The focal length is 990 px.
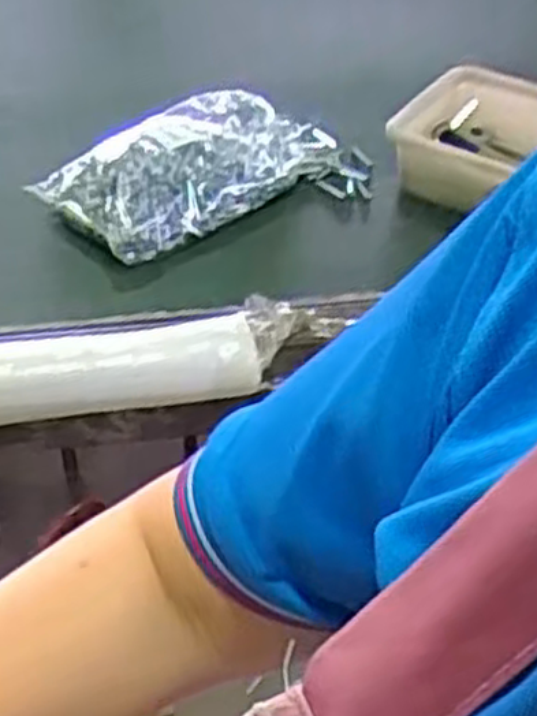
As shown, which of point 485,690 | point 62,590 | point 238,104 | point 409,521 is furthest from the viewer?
point 238,104

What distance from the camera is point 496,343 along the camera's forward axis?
0.845 feet

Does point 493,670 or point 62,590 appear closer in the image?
point 493,670

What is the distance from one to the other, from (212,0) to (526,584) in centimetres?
151.8

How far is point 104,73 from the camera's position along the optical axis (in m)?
1.513

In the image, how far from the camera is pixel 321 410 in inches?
12.17

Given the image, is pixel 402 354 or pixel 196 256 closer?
pixel 402 354

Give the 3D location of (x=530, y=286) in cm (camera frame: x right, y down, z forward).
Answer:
(6.4, -1.7, 25.5)

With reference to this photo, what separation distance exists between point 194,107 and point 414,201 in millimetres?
269

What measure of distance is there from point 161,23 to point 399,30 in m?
0.476

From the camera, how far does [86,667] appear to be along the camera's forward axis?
0.358 m

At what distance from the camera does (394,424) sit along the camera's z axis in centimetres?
28.8

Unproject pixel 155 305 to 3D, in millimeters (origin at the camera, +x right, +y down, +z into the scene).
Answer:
(-108, -49, 944)

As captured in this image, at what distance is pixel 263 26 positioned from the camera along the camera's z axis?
5.521ft

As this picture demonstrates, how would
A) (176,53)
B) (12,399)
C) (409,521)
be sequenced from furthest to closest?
1. (176,53)
2. (12,399)
3. (409,521)

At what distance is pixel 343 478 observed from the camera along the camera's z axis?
0.991ft

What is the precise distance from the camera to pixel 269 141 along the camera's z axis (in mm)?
1141

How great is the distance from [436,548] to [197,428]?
2.511 ft

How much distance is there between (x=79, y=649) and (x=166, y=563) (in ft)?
0.156

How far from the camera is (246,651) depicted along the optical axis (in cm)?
39.3

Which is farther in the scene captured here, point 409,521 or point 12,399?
point 12,399

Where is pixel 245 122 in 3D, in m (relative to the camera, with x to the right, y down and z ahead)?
(-0.028, -0.257, 1.135)

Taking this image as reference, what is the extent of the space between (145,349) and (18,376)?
0.113m
